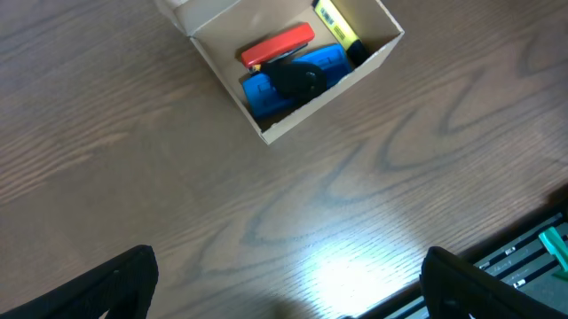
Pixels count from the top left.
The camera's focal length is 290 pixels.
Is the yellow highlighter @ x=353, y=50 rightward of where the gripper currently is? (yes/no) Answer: Yes
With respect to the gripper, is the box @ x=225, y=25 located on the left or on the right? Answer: For alignment with the box @ x=225, y=25, the direction of travel is left.
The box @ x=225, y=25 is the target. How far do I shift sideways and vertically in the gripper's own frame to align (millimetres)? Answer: Aligning the claw with the box @ x=225, y=25 in the gripper's frame takes 71 mm to the left and 66 mm up.
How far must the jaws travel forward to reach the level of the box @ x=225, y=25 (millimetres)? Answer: The forward offset of the box @ x=225, y=25 from the gripper's fingertips along the gripper's pointing direction is 307 mm.
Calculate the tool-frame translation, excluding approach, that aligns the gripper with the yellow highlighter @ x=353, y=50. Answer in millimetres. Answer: The in-plane displacement from the gripper axis to the yellow highlighter @ x=353, y=50 amounts to 91 mm to the right and 35 mm up.
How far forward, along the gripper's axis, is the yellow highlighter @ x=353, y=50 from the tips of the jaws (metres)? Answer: Only counting the approach direction, the yellow highlighter @ x=353, y=50 is forward of the fingertip plane by 0.340 m.
